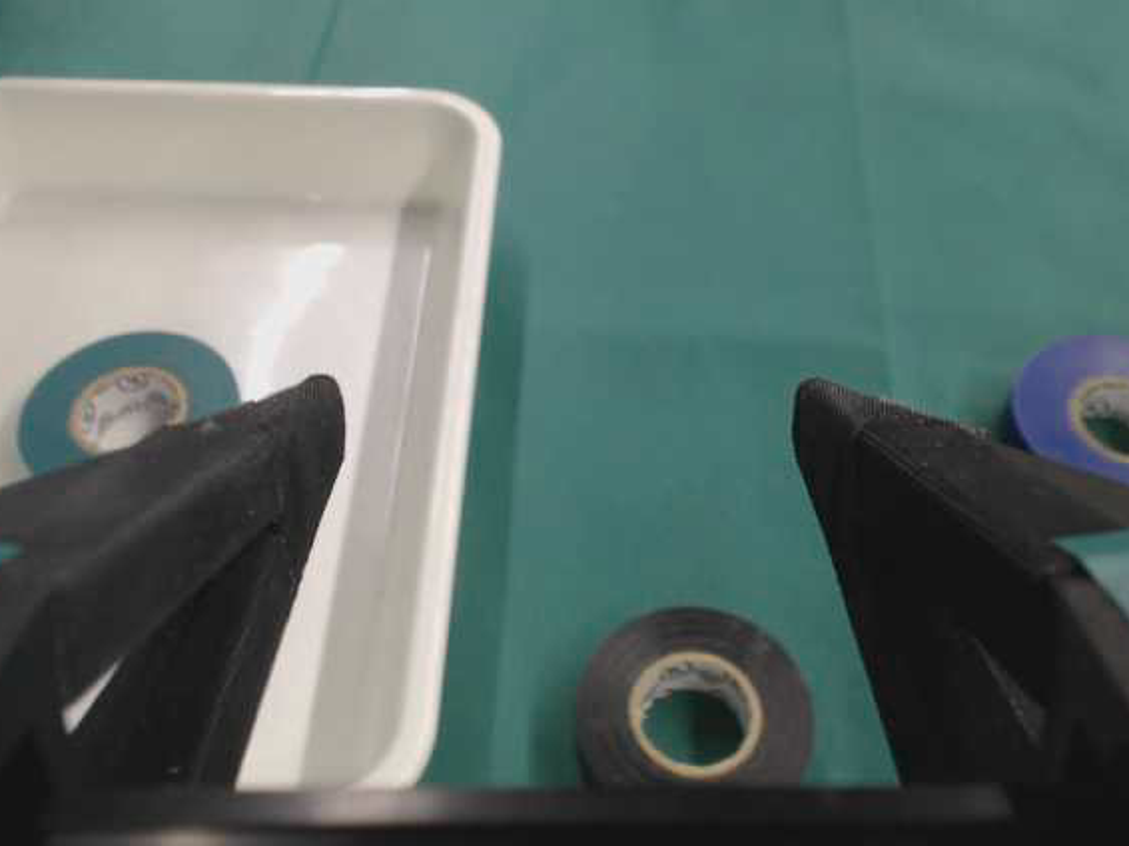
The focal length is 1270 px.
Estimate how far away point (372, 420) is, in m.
0.448
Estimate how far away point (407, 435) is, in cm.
44.1
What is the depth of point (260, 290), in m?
0.488
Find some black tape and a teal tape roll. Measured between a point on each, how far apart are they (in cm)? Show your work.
Black tape: pixel (689, 647), depth ~ 37.3 cm
Teal tape roll: pixel (126, 386), depth ~ 43.6 cm
Offset in the image plane ~ 20.2 cm
Depth offset = 43.6 - 37.3 = 6.3 cm
Distance = sqrt(offset in the image plane**2 + depth offset**2) = sqrt(20.2**2 + 6.3**2) = 21.2 cm
